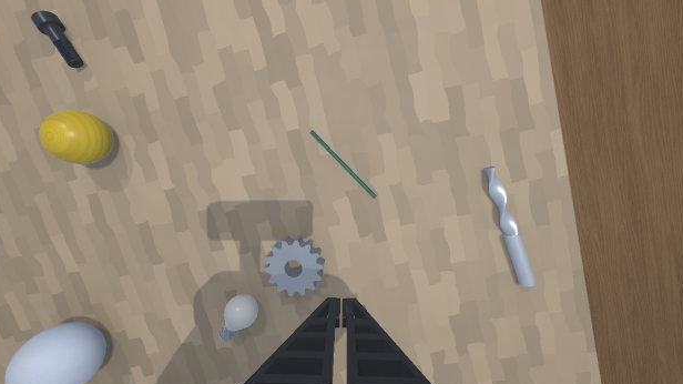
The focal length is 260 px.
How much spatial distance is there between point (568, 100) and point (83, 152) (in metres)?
1.241

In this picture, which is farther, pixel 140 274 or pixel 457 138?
pixel 140 274

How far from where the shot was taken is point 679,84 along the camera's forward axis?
0.881 meters

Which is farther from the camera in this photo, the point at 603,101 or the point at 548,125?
the point at 603,101

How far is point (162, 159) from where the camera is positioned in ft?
0.718

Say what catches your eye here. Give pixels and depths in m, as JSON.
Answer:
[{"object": "gear", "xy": [291, 274], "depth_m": 0.216}, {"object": "bulb", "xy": [238, 315], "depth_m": 0.208}, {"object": "ball", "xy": [77, 137], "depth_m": 0.185}, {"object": "bolt", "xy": [58, 36], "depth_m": 0.198}]

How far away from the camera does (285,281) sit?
0.214m

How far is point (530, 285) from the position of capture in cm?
20.5

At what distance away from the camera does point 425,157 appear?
207 mm

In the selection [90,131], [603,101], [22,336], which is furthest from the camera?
[603,101]

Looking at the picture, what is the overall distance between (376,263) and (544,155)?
0.155 metres

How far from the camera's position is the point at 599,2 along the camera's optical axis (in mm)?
860

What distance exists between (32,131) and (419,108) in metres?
0.320

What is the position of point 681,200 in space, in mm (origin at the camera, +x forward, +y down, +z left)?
(934, 30, -1209)

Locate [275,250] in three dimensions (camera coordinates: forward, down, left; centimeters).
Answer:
(21.1, 4.7, 5.2)

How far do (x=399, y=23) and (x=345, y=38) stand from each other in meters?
0.041

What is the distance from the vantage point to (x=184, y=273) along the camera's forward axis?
23.3 centimetres

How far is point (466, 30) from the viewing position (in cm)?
19.2
